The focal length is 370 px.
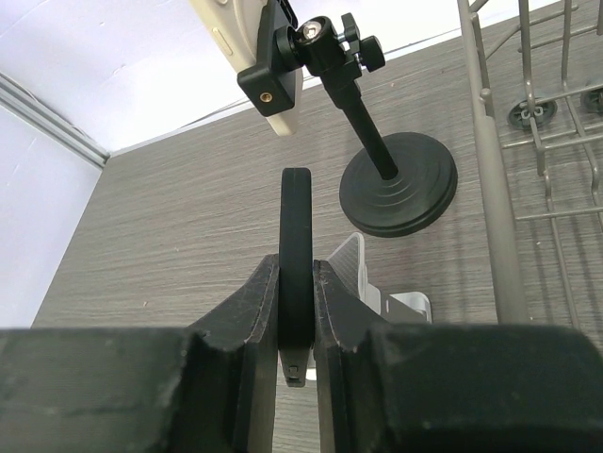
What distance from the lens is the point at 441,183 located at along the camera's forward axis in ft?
1.05

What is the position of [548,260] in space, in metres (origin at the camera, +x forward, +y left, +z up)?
(0.264, -0.178, -0.025)

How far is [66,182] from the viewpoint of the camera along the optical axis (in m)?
0.70

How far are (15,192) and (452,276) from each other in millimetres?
701

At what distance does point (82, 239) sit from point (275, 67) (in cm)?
53.3

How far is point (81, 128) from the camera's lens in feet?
2.35

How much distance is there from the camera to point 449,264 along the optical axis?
29.8cm

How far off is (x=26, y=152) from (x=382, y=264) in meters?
0.67

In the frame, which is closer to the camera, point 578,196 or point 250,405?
point 250,405

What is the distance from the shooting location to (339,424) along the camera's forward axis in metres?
0.06

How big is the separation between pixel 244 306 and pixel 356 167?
29.7 centimetres

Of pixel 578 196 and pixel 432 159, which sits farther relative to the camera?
pixel 432 159

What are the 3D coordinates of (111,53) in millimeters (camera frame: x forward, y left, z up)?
(555, 291, 262)

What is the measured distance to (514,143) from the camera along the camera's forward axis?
315 millimetres

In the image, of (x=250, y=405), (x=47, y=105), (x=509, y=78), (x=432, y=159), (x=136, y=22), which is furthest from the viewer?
(x=47, y=105)

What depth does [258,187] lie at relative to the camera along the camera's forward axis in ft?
1.50

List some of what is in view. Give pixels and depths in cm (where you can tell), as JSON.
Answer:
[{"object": "white stand", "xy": [357, 274]}, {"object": "phone", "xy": [297, 237], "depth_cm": 13.0}, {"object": "beige plate", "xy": [246, 39], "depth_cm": 21.7}, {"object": "black round-based pole stand", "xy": [400, 180], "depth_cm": 33.5}]

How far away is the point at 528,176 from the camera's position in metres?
0.30
